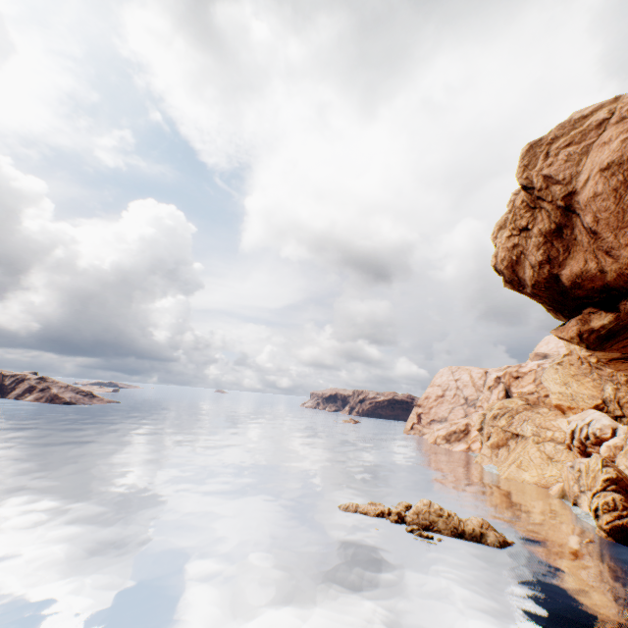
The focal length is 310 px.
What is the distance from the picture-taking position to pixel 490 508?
41.6 meters

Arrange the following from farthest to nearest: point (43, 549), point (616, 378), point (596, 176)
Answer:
point (616, 378) > point (43, 549) > point (596, 176)

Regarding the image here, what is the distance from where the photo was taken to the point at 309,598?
68.2 feet

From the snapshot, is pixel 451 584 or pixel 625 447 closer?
pixel 451 584

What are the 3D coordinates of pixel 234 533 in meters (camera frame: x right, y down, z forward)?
(-7.32, 20.07, 28.73)

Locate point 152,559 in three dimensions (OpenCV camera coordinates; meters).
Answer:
(-12.08, 18.40, 23.50)

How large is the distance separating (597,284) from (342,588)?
25.8 meters

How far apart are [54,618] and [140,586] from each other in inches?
177

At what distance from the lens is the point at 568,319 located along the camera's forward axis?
23.5 meters

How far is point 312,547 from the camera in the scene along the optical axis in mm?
27516

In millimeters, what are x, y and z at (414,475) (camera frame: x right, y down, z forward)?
(17927, 28771, 55969)

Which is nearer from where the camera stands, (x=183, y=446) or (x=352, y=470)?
(x=352, y=470)

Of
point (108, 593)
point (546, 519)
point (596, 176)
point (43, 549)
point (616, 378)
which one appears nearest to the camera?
point (596, 176)

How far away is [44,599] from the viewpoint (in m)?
18.6

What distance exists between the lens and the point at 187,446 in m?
62.8

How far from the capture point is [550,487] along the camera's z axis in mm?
53312

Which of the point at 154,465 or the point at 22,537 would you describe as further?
the point at 154,465

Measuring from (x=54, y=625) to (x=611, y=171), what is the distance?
3784 centimetres

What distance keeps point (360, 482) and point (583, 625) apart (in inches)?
1206

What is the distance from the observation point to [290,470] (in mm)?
51875

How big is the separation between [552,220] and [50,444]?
77313 mm

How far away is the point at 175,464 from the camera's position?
49.5m

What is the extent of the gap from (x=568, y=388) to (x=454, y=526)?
50680 mm
